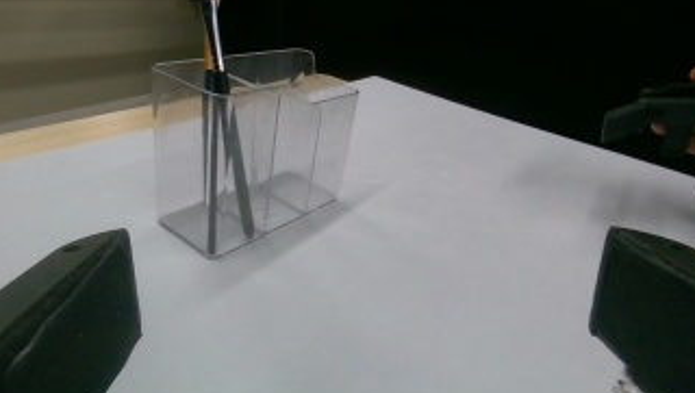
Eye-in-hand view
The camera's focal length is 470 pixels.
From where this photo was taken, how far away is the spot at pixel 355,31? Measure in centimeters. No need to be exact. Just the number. 141
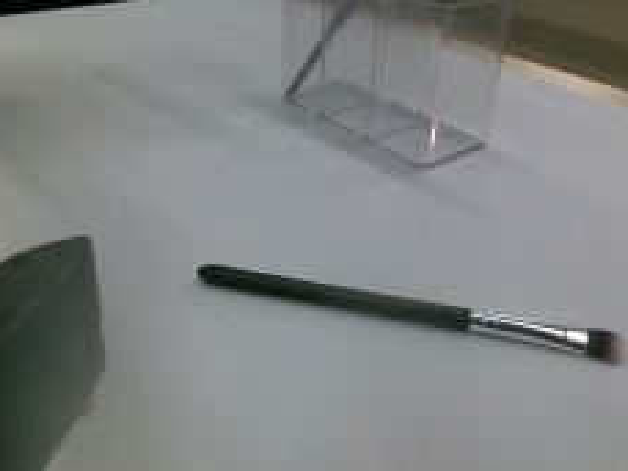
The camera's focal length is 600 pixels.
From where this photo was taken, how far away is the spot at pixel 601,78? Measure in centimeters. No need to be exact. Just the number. 144
